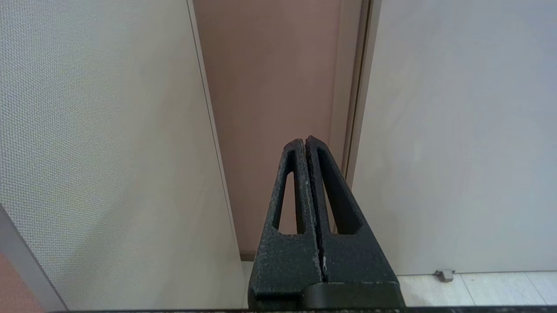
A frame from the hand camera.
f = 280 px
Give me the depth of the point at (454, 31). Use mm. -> The point at (454, 31) sits about 483 millimeters away.
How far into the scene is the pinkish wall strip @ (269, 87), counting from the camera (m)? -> 0.618 meters or so.
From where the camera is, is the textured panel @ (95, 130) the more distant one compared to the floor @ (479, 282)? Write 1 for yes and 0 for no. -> 0
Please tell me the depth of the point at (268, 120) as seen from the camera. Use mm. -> Its depth is about 665 millimeters.
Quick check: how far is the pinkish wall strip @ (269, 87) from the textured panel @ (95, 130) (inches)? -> About 16.8 inches apart.
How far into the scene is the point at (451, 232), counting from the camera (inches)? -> Approximately 29.7 inches.
